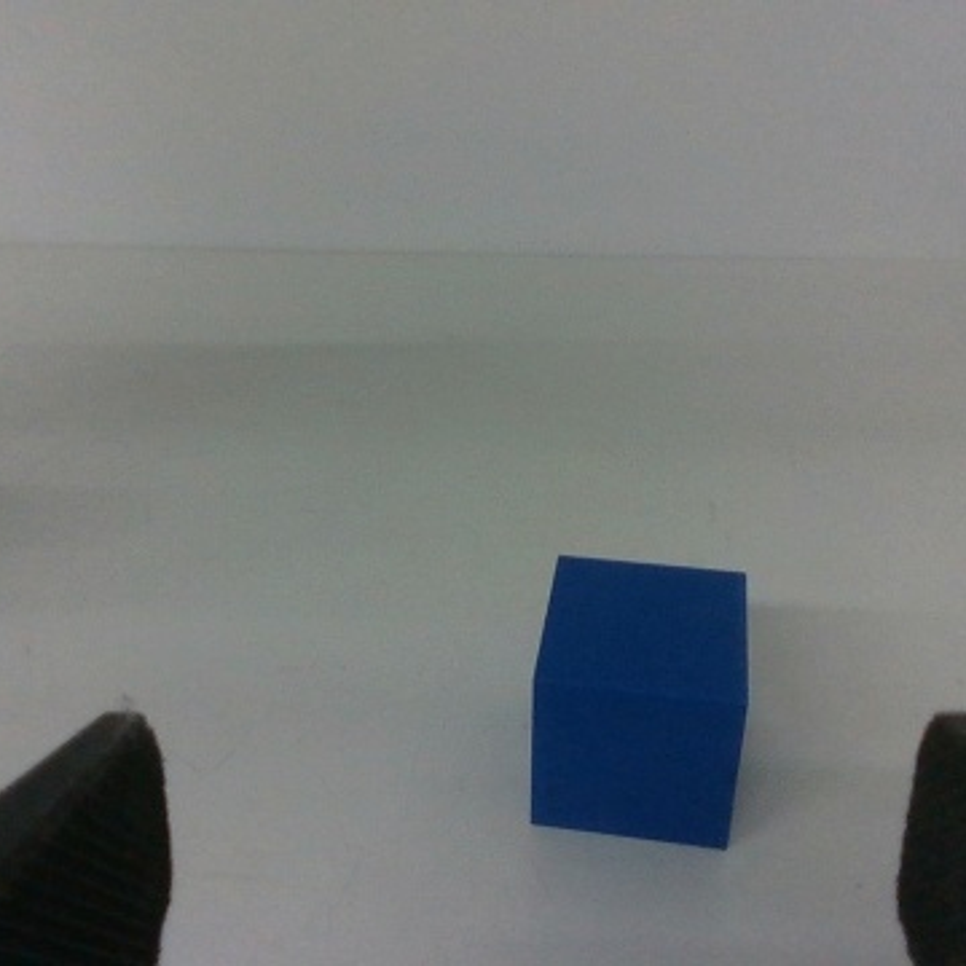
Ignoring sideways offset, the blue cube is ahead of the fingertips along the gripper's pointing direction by 143 millimetres.
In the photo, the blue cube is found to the right of the gripper.
